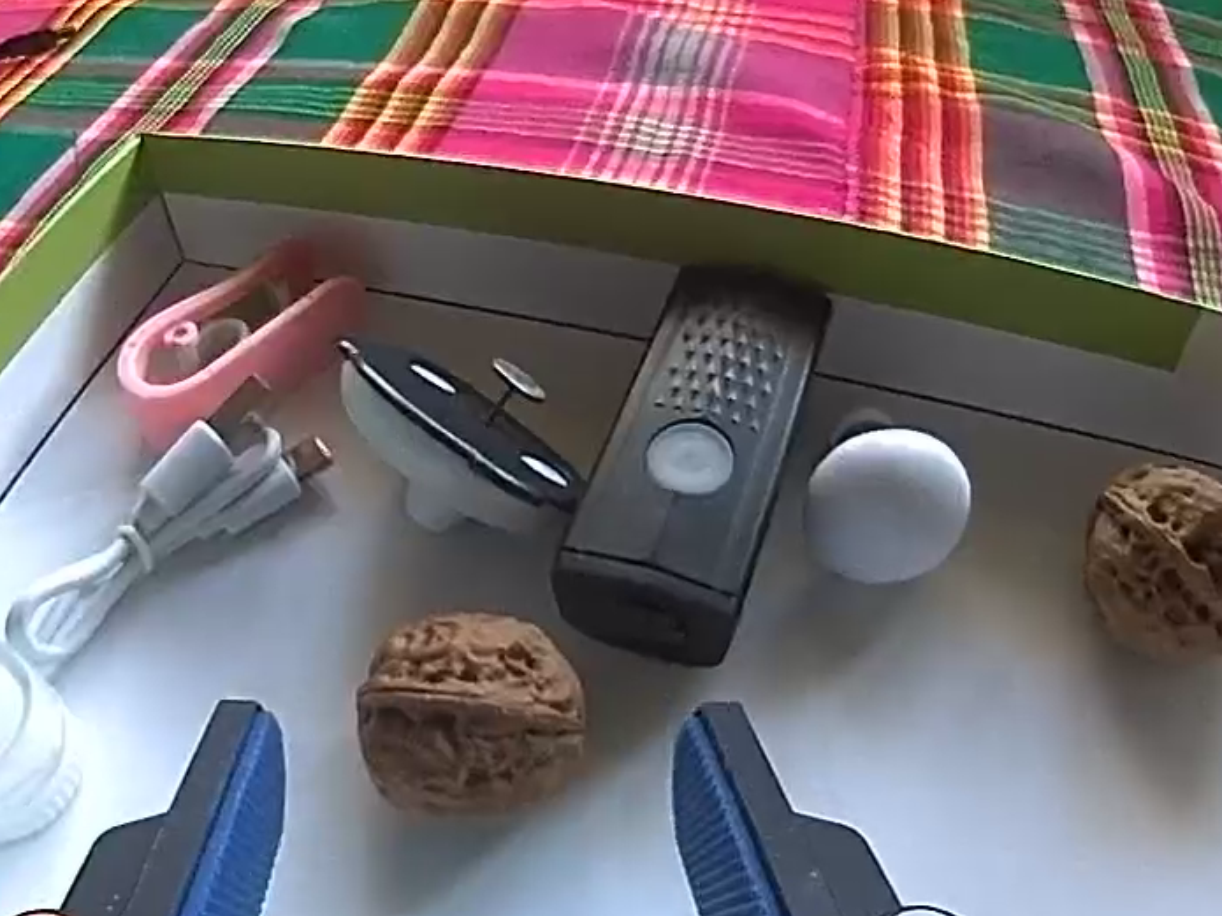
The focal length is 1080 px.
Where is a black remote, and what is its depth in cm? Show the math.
Position in the image: (667, 528)
Endpoints: (610, 434), (778, 487)
Size in the image = √((778 - 610)² + (487 - 434)²) = 176 px
True size ≈ 2.5 cm
Distance = focal length × true size / size in the image = 1080 × 2.5 / 176 = 15.3 cm
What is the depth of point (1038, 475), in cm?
16.7
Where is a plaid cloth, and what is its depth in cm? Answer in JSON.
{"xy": [901, 37], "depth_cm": 27.0}
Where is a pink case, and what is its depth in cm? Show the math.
Position in the image: (276, 354)
Endpoints: (129, 403), (352, 280)
Size in the image = √((352 - 129)² + (403 - 280)²) = 255 px
True size ≈ 4.6 cm
Distance = focal length × true size / size in the image = 1080 × 4.6 / 255 = 19.5 cm
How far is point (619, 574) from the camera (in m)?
0.14
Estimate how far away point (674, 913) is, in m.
0.13
